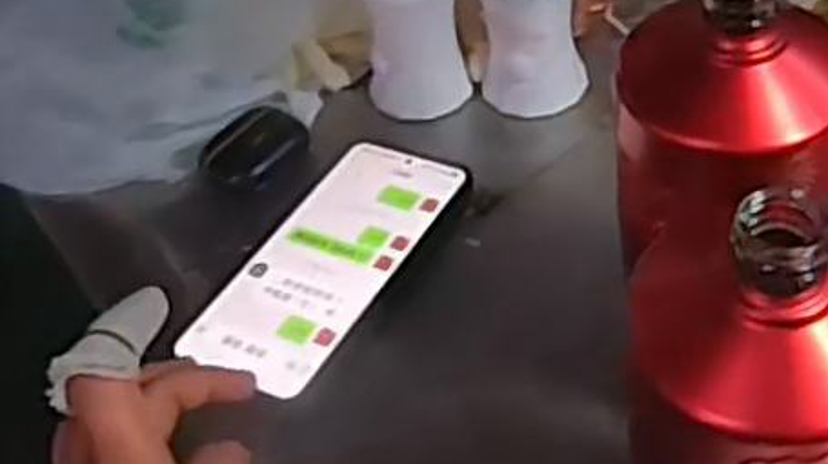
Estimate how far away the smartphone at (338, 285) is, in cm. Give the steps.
Edge pixels: (173, 353), (468, 172)
Real size across the view ≈ 17.3 cm
Apparent size = √((468 − 173)² + (353 − 172)²) = 346 px
Focal length ≈ 1120 px
Distance from the camera = focal length × real size / apparent size = 1120 × 17.3 / 346 = 56.0 cm
